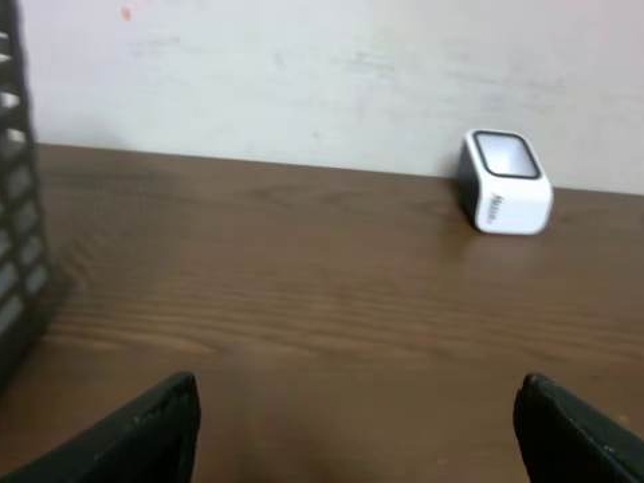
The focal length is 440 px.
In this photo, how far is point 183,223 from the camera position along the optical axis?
0.456 metres

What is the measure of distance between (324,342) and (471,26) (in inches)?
17.16

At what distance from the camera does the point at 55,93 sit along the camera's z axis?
22.25 inches

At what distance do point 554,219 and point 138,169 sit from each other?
20.77 inches

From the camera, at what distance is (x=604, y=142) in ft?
2.004

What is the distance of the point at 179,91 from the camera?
56.3 centimetres

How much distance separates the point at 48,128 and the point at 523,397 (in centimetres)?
66.1

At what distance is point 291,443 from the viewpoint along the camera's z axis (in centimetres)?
26.0

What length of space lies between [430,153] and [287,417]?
0.450 metres

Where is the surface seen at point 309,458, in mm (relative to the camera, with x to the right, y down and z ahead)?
(-7, 126, 253)

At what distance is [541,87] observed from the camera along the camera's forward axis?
56.7 cm

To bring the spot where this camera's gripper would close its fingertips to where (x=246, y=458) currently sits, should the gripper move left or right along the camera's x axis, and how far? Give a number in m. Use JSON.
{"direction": "left", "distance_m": 0.049}

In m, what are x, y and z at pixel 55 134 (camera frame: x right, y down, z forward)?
(-0.347, -0.140, 0.593)

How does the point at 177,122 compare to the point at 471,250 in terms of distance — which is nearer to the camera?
the point at 471,250

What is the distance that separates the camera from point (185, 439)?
0.095 meters

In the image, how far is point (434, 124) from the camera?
591 millimetres

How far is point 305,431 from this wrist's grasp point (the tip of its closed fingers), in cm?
19.1

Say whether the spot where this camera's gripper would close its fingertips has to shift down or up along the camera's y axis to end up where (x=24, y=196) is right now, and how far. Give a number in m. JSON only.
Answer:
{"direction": "up", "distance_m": 0.060}

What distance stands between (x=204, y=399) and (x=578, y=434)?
253 millimetres

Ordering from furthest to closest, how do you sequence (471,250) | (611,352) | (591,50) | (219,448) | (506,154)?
(591,50), (506,154), (471,250), (611,352), (219,448)

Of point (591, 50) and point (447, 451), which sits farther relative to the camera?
point (591, 50)

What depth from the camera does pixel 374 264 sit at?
0.420 m

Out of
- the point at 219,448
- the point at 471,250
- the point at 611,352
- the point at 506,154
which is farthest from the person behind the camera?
the point at 506,154

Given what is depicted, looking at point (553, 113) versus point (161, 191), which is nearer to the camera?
point (161, 191)

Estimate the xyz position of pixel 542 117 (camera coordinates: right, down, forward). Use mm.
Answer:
(311, -175, 589)

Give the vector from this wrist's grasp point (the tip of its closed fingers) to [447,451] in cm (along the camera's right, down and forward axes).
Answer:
(7.1, 9.5, 16.6)

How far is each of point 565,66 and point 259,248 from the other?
18.47 inches
